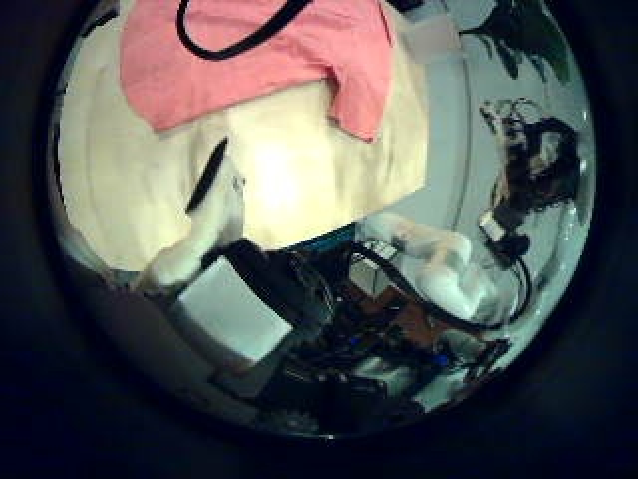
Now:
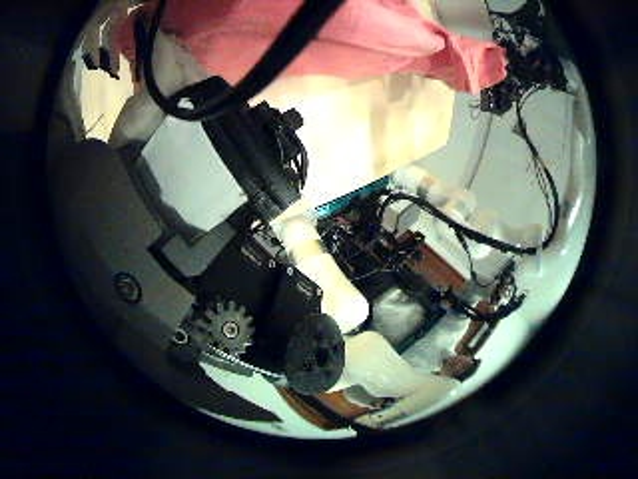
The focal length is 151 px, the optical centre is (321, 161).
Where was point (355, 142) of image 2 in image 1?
[297, 174]
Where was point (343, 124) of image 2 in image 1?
[278, 147]
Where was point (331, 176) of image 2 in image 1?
[262, 219]
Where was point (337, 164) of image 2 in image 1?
[270, 202]
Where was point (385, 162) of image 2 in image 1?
[345, 206]
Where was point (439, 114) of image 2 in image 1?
[411, 151]
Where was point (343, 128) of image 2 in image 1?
[278, 152]
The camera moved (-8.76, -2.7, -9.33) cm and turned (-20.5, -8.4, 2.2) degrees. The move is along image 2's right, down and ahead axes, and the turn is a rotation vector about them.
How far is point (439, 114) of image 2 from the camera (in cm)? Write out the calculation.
In image 1: (411, 151)
Lens distortion: too large to triangulate
Depth ≈ 49.8 cm
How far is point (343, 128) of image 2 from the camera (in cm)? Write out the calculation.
In image 1: (278, 152)
Lens distortion: small
With the camera's turn undone = (278, 152) rotated by (20.5, 8.4, -2.2) degrees = (297, 97)
Shift in x = 297 − 343 = -46 px
Pixels from centre = 297 − 321 = -24 px
Depth = (focal length × move right − pixels from centre × move ahead) / shift = (151 × (-8.76) − (-24) × (-9.33)) / (-46) = (-1322.76 − 223.92) / (-46) = -1546.68 / (-46) = 33.6 cm
